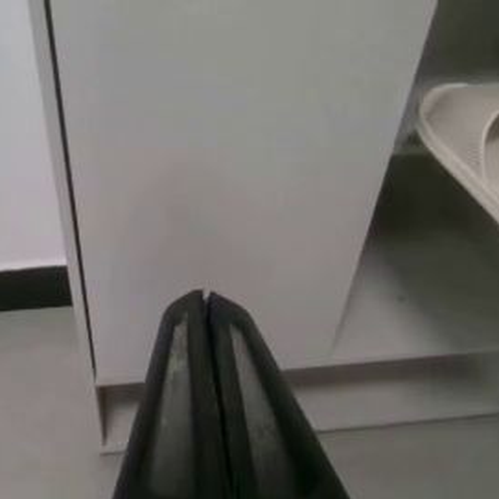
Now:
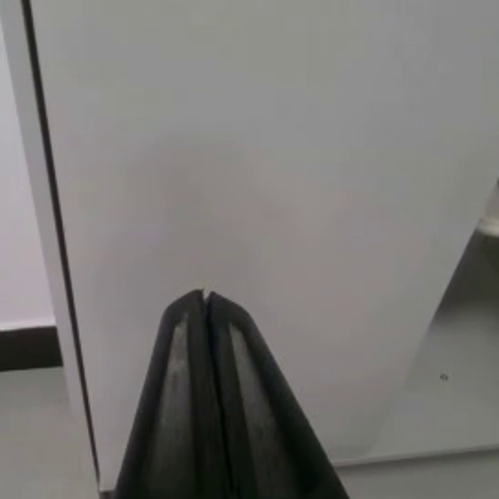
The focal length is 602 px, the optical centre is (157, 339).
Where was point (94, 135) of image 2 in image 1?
[102, 45]
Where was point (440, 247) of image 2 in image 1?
[372, 148]
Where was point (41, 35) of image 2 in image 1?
out of view
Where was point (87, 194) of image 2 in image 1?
[96, 94]
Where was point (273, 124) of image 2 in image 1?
[235, 38]
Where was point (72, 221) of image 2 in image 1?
[85, 117]
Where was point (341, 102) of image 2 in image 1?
[285, 21]
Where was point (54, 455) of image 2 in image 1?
[60, 378]
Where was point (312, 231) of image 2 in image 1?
[269, 131]
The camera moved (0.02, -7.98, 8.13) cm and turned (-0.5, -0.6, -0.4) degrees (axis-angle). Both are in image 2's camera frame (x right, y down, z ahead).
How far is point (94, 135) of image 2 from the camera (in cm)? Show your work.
Match in image 1: (102, 45)
Lens distortion: small
With the camera's turn undone = (102, 45) rotated by (0.5, 0.6, 0.4) degrees = (110, 38)
Disparity in y = 38 - 135 = -97 px
Pixels from centre = 38 - 339 = -301 px
Depth = (focal length × move down - pixels from centre × move ahead) / disparity = (602 × (-7.98) - (-301) × 8.13) / (-97) = (-4803.96 - (-2447.13)) / (-97) = -2356.83 / (-97) = 24.3 cm
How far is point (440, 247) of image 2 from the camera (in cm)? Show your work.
Match in image 1: (372, 148)
Lens distortion: small
With the camera's turn undone = (372, 148) rotated by (0.5, 0.6, 0.4) degrees = (381, 143)
Disparity in y = 143 - 247 = -104 px
Pixels from centre = 143 - 339 = -196 px
Depth = (focal length × move down - pixels from centre × move ahead) / disparity = (602 × (-7.98) - (-196) × 8.13) / (-104) = (-4803.96 - (-1593.48)) / (-104) = -3210.48 / (-104) = 30.9 cm
